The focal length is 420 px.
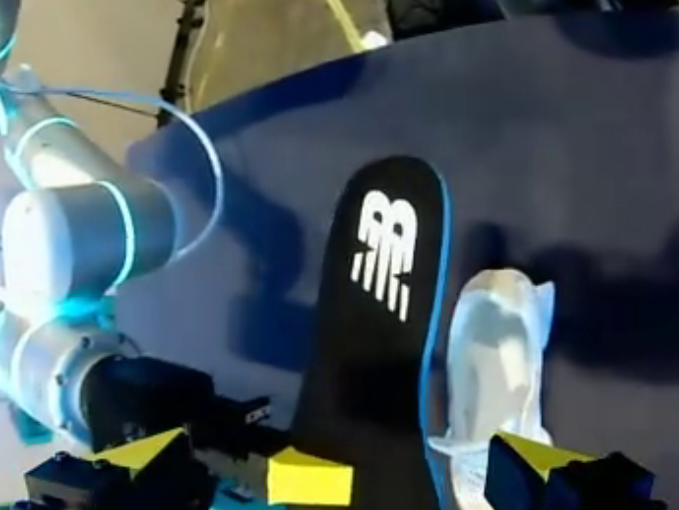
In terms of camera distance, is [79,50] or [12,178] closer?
[12,178]

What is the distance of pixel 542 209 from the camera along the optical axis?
40.6 cm

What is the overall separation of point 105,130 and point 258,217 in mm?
1779

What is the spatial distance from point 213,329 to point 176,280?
0.148 metres

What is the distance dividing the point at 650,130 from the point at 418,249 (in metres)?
0.358

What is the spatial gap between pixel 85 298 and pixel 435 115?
0.433 meters

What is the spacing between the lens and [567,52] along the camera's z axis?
39.0 cm

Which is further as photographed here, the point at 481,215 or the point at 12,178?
the point at 12,178

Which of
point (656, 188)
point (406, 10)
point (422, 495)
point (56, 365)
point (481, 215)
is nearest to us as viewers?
point (422, 495)

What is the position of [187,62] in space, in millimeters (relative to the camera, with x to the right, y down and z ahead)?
(-905, -1169, 2197)

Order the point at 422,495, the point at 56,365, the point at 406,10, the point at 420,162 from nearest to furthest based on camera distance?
the point at 422,495 < the point at 420,162 < the point at 56,365 < the point at 406,10

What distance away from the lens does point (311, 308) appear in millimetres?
570

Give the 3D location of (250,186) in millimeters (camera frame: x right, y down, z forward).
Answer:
(-143, -112, 657)

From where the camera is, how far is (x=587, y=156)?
37.8cm

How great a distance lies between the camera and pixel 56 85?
1606 millimetres

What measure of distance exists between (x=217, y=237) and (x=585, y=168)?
0.570 m

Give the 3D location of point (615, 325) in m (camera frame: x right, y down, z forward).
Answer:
(0.280, 0.068, 0.352)

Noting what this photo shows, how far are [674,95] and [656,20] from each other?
0.334ft

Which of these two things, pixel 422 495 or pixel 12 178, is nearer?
pixel 422 495

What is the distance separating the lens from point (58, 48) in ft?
5.135

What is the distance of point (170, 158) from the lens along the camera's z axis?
2.645ft

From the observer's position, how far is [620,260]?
35.4 centimetres

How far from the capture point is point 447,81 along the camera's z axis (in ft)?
1.565
